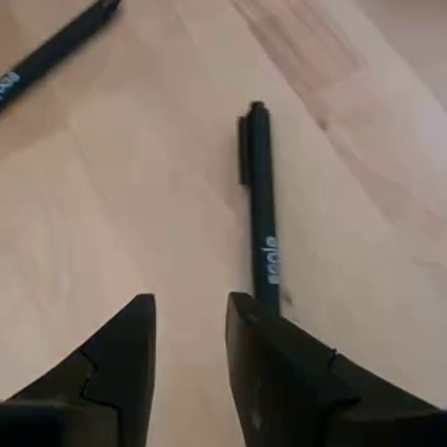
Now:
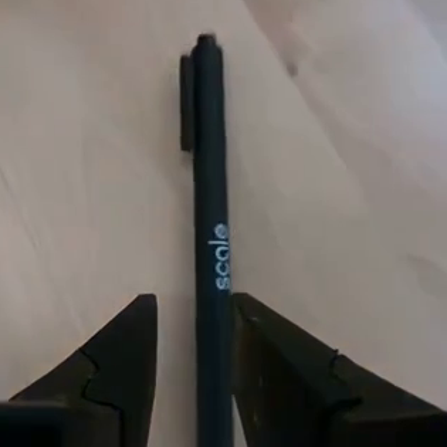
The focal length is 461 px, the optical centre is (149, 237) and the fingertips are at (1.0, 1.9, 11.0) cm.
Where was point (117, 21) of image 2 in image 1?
[190, 97]
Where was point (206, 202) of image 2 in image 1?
[258, 218]
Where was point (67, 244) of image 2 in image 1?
[156, 257]
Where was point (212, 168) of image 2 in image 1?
[262, 193]
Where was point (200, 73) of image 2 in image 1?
[252, 128]
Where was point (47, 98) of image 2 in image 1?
[140, 152]
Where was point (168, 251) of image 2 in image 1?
[232, 261]
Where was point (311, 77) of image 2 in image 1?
[339, 131]
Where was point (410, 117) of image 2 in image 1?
[420, 158]
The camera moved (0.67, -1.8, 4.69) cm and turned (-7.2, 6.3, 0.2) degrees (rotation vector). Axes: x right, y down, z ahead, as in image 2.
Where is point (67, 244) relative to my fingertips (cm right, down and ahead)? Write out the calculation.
In image 1: (156, 257)
Lens distortion: small
Corrected for the turn = (156, 257) rotated by (7.2, -6.3, -0.2) degrees = (105, 199)
Parallax in y = 199 - 244 = -45 px
Pixels from centre = 199 - 237 = -38 px
Depth = (focal length × move down - pixels from centre × move ahead) / parallax = (461 × (-1.8) - (-38) × 4.69) / (-45) = (-829.8 - (-178.22)) / (-45) = -651.58 / (-45) = 14.5 cm
Right of the camera = (x - centre x) × depth / focal length = (67 - 149) × 14.5 / 461 = -2.6 cm
Down from the camera = (y - centre y) × depth / focal length = (244 - 237) × 14.5 / 461 = 0.2 cm
Offset = (right, down, depth) - fingertips = (-2.6, 0.2, 14.5) - (1.0, 1.9, 11.0) = (-3.6, -1.7, 3.5) cm
Is that point where the fingertips would close? no
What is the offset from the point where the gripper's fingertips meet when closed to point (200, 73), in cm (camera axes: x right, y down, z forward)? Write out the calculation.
In image 1: (252, 128)
Lens distortion: small
Corrected for the turn = (252, 128) rotated by (7.2, -6.3, -0.2) degrees = (202, 67)
Parallax in y = 67 - 73 = -6 px, too small to triangulate
Estimated depth ≈ 13.9 cm
Right of the camera = (x - centre x) × depth / focal length = (200 - 149) × 13.9 / 461 = 1.5 cm
Down from the camera = (y - centre y) × depth / focal length = (73 - 237) × 13.9 / 461 = -4.9 cm
Offset = (right, down, depth) - fingertips = (1.5, -4.9, 13.9) - (1.0, 1.9, 11.0) = (0.5, -6.8, 2.9) cm
Is that point where the fingertips would close? no
